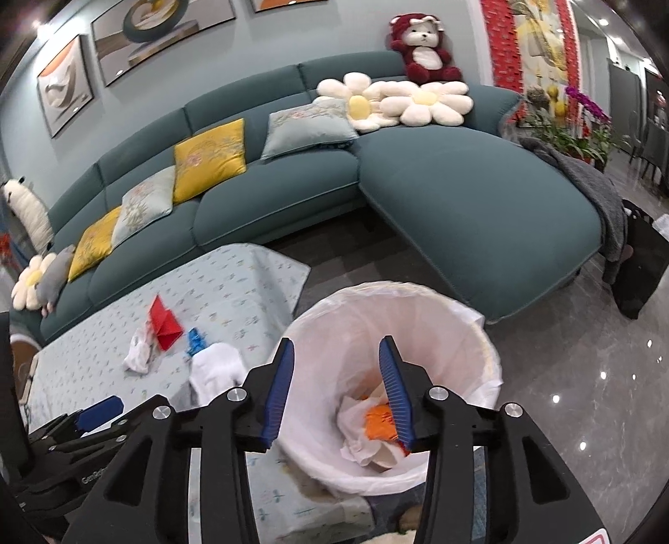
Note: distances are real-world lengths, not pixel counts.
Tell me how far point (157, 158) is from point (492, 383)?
171.8 centimetres

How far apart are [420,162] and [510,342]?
0.64 meters

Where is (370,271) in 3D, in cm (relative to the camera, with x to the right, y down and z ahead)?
(13.8, -4.2, 103.6)

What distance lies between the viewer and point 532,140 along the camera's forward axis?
650 millimetres

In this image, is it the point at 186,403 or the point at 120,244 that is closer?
the point at 186,403

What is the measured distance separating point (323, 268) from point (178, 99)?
1.41 meters

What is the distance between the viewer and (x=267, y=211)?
921mm

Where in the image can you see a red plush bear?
(422, 50)

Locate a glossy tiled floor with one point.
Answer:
(586, 397)

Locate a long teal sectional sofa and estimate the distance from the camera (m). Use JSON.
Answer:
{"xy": [376, 184], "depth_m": 0.811}

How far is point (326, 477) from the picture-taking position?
182 millimetres

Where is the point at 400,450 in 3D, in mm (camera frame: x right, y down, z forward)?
(94, 244, 311)

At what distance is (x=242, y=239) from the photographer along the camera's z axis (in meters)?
0.95

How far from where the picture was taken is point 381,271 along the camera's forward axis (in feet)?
3.35

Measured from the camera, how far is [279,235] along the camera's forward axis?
1.04 meters

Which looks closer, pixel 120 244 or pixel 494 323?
pixel 494 323

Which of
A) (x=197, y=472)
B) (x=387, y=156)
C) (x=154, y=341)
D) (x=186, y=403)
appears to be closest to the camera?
(x=197, y=472)

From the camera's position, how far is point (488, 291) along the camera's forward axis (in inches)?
17.15

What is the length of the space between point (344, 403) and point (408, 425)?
0.39 metres

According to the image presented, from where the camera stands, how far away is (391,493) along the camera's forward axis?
0.531 feet
